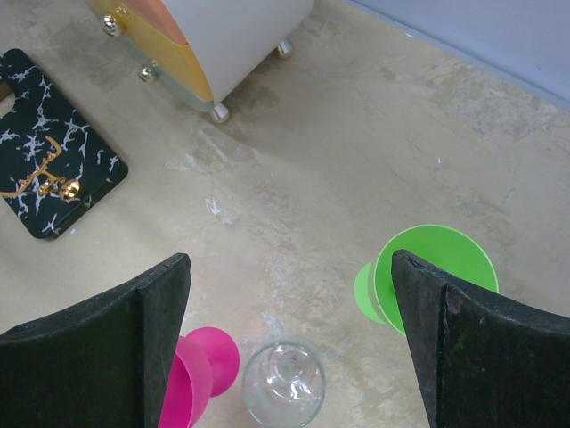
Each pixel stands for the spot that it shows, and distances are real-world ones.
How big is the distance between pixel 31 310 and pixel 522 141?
638 millimetres

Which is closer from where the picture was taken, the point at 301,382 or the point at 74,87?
the point at 301,382

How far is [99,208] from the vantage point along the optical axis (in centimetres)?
44.6

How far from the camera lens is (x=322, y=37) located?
0.484 meters

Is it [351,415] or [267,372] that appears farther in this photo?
[351,415]

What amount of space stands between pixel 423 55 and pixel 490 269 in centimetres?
34.5

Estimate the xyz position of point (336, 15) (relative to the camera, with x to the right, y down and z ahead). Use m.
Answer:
(0.064, -0.288, 0.492)

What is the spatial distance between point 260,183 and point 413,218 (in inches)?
7.52

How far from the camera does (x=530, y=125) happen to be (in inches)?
17.08

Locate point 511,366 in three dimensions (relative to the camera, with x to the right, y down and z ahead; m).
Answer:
(0.043, 0.029, 0.068)

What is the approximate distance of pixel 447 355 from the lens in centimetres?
9.6

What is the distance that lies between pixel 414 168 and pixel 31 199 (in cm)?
47.9

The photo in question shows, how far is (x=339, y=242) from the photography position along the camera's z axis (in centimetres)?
41.5

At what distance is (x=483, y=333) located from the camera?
0.255ft

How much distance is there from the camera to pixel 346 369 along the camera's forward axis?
382 mm

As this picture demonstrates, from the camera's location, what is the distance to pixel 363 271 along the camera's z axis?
403 millimetres

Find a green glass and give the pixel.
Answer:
(436,262)

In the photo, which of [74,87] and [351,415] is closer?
[351,415]
